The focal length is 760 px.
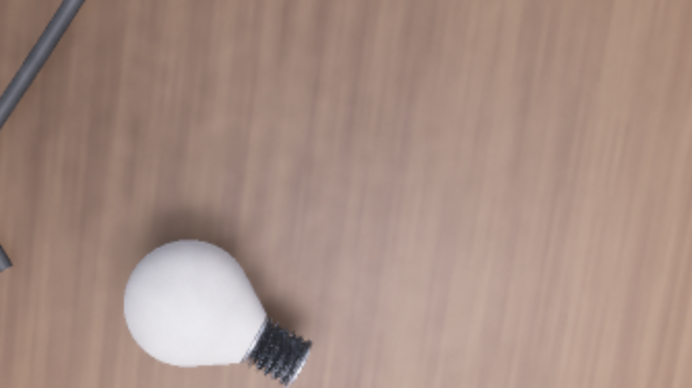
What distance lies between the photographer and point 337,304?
247 millimetres

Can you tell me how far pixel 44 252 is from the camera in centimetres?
24.4

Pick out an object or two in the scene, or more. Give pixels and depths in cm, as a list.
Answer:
- bulb (207, 312): 21.0 cm

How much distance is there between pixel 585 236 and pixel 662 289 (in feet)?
0.105

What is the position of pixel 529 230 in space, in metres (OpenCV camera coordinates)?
(0.060, 0.012, 0.247)

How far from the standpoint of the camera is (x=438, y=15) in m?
0.242

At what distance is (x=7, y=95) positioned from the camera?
23.5cm

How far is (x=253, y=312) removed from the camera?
0.221 meters

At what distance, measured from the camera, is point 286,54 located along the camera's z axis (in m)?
0.242

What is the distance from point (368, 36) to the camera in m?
0.242

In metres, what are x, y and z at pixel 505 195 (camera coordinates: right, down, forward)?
(0.052, 0.000, 0.246)

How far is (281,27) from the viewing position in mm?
241
